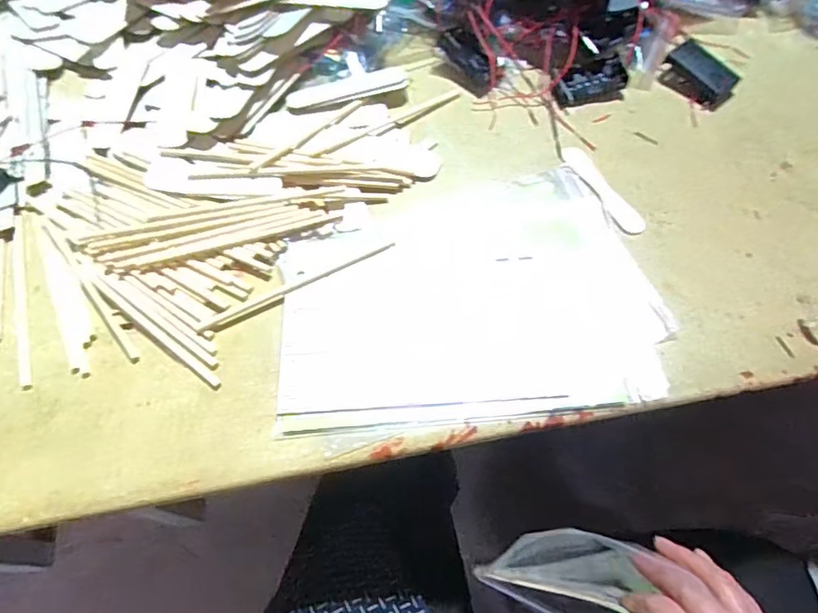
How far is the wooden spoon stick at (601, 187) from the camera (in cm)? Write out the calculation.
Opposite edges: (564, 147), (640, 234)
Physical size ≈ 8.9 cm
Apparent size = √((640 − 564)² + (234 − 147)²) = 116 px
Focal length ≈ 520 px
Depth = focal length × physical size / apparent size = 520 × 8.9 / 116 = 39.9 cm
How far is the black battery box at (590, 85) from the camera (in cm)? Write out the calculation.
Opposite edges: (552, 92), (628, 76)
Physical size ≈ 6.7 cm
Apparent size = √((628 − 552)² + (92 − 76)²) = 78 px
Depth = focal length × physical size / apparent size = 520 × 6.7 / 78 = 44.7 cm
